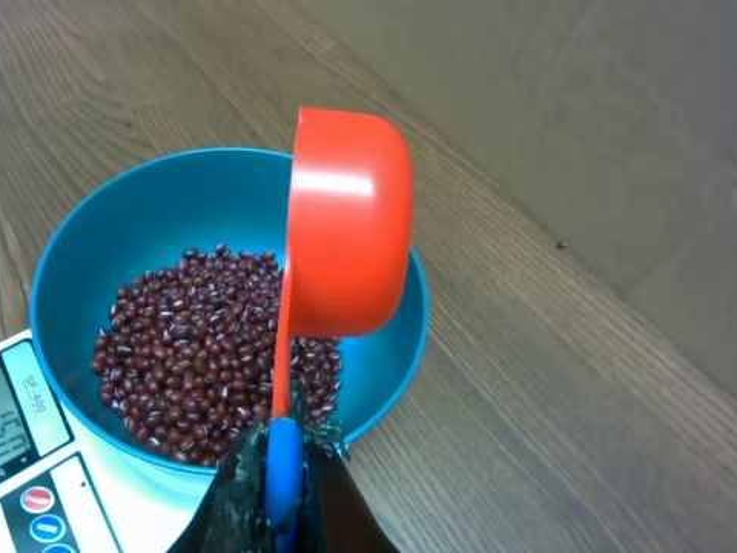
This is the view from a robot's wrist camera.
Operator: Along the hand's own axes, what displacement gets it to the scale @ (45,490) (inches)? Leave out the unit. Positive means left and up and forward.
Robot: (4.7, -4.7, 3.8)
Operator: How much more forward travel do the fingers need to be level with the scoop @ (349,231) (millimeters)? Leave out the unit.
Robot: 29
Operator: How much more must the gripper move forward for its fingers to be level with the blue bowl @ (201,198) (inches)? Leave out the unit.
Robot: 7.8
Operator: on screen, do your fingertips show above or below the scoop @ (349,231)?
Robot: below
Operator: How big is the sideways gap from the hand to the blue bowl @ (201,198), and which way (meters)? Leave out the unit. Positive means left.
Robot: 0.055
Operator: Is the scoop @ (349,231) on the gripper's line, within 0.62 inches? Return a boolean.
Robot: false
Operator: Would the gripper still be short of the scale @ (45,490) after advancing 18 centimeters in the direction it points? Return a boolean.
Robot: false
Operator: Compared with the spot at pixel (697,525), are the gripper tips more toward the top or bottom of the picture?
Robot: top
